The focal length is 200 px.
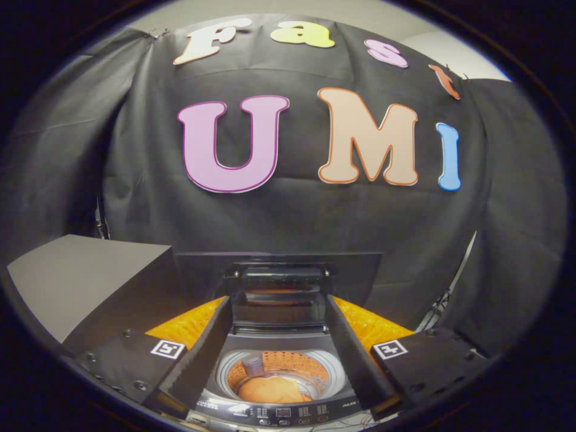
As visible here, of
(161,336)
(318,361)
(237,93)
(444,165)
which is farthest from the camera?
(444,165)

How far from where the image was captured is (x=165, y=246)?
313 millimetres

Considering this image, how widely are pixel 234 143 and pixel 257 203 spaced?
19.4cm

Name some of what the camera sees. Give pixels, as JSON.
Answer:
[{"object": "perforated drum", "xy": [305, 365]}, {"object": "small top-loading washing machine", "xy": [281, 411]}, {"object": "dark transparent lid", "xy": [279, 294]}]

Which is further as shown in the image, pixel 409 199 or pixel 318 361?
pixel 409 199

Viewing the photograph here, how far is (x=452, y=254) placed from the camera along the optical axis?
57.6 centimetres

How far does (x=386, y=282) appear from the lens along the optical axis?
1.903 ft

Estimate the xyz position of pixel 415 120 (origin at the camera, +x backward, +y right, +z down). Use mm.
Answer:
(-436, 387, -340)

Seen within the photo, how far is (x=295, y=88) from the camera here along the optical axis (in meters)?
0.411

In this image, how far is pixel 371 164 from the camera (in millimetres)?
463

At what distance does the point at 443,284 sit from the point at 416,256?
31.3cm

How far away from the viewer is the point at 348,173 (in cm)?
46.1

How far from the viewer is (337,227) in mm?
528

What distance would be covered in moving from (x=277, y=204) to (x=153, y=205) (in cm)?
40.7

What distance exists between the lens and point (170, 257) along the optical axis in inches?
12.11

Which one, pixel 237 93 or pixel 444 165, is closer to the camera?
pixel 237 93

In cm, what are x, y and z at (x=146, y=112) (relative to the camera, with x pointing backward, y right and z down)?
(-40.7, -43.7, -37.9)

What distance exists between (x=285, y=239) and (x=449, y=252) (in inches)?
25.71
